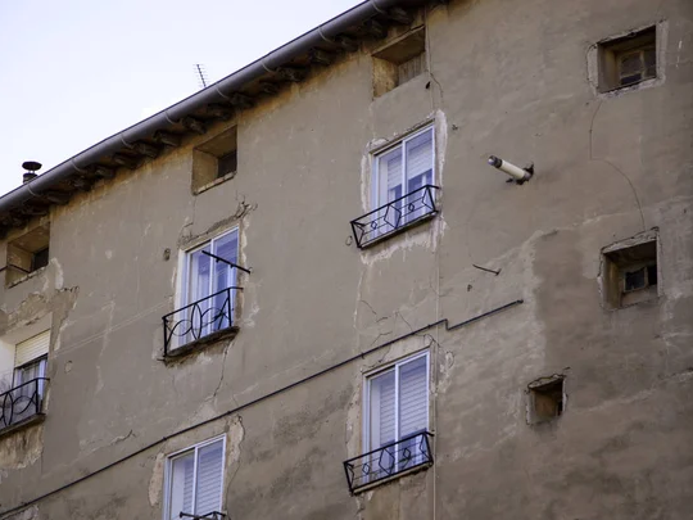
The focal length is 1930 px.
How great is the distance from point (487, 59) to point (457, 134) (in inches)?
41.8

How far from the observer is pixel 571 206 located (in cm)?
2344

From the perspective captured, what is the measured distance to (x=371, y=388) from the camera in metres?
25.1

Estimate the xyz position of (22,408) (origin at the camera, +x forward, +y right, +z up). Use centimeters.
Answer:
(3083, -519, -238)

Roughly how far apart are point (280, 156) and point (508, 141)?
4.67 meters

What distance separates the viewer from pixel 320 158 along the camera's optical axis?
27.4 m

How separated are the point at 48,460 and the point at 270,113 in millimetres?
6356

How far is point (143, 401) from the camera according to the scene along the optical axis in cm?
2841

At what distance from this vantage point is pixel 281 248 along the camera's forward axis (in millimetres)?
27306

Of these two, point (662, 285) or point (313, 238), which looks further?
point (313, 238)

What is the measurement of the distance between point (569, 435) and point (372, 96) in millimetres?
6886

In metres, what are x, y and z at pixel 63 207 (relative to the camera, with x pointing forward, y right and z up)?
(31.99, -4.70, 0.87)

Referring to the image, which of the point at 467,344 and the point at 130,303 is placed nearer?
the point at 467,344

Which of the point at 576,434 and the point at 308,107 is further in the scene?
the point at 308,107

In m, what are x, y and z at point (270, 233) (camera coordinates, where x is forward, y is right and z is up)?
(27.62, -1.09, 0.39)

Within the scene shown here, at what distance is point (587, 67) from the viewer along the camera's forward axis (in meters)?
24.1

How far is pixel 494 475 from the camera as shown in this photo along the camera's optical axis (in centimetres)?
2276

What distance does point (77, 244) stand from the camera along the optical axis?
3134 centimetres

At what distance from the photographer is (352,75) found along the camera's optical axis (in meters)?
27.6

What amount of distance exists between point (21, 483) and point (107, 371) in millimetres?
2329

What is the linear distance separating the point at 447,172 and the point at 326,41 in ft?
10.8
